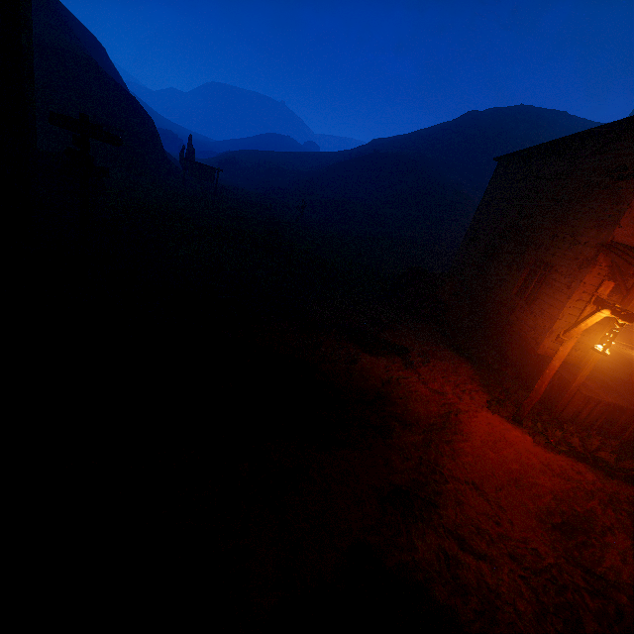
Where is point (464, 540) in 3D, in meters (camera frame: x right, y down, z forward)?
(1.87, 2.84, 4.02)

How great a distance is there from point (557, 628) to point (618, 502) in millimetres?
3533

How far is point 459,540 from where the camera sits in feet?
13.1

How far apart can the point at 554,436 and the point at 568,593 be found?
351 centimetres

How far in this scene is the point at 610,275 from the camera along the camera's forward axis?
26.2ft

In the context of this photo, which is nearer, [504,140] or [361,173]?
[361,173]

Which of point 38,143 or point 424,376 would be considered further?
point 38,143

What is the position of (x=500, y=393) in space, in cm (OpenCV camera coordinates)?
(476, 199, 820)

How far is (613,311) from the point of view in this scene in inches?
199

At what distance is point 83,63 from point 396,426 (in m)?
34.6

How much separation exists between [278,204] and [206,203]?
15.6 m

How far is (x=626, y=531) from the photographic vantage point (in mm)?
4996

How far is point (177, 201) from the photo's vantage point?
19219 mm

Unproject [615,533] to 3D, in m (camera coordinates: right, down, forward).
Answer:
(4.62, 3.34, 4.90)

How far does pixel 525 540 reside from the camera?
4.29 meters

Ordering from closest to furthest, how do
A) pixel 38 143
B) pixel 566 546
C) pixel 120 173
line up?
pixel 566 546 → pixel 38 143 → pixel 120 173

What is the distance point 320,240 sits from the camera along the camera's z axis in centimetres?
2180

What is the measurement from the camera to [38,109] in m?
19.5

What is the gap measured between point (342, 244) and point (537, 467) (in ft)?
61.2

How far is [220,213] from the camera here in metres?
19.9

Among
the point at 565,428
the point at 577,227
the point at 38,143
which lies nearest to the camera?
the point at 565,428

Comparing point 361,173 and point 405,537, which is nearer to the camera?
point 405,537

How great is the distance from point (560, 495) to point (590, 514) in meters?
0.44
